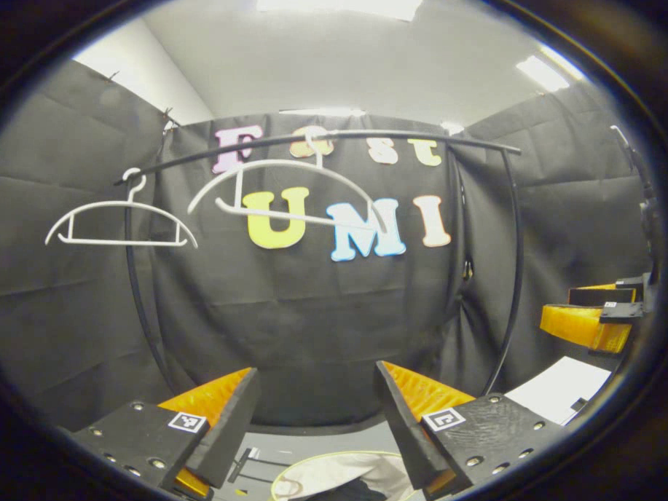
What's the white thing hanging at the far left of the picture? A clothes hanger
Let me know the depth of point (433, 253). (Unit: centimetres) Around 109.2 cm
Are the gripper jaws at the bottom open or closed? Open
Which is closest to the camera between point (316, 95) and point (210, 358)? Point (210, 358)
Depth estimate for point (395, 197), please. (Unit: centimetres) Around 113.5 cm
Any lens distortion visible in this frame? Yes, strong fisheye distortion
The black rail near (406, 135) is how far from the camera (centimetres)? Around 39.7 cm
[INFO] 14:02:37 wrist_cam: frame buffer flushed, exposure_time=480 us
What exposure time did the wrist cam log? 480 us
